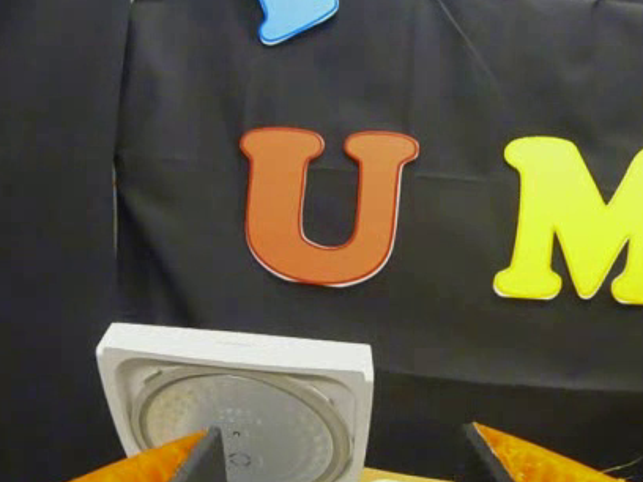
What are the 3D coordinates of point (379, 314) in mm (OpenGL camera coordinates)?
(96, -142, -840)

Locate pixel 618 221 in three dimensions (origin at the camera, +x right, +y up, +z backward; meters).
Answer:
(0.475, 0.031, -0.706)

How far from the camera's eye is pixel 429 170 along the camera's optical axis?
810 mm

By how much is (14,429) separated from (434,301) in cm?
81.1

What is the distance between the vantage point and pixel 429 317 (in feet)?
2.67

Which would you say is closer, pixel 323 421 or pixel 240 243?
pixel 323 421

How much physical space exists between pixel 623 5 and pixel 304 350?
808 mm

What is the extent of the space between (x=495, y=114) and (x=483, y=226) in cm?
21.2

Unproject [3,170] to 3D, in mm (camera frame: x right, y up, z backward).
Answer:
(-548, 127, -731)

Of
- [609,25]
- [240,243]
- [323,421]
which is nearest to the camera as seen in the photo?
[323,421]

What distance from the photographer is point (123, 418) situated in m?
0.40

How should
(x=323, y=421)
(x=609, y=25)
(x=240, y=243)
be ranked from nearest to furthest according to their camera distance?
(x=323, y=421) → (x=609, y=25) → (x=240, y=243)

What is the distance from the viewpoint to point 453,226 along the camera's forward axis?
0.80 meters

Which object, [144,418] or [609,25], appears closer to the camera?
[144,418]

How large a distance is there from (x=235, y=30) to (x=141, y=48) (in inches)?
8.08

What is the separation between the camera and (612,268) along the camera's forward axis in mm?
714

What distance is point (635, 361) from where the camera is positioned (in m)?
0.69

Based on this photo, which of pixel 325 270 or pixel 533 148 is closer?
pixel 533 148

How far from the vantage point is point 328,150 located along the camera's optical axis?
860mm

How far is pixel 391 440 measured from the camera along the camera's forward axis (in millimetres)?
823

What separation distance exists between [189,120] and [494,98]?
0.56m

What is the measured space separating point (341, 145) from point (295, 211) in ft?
0.51

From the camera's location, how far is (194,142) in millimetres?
915
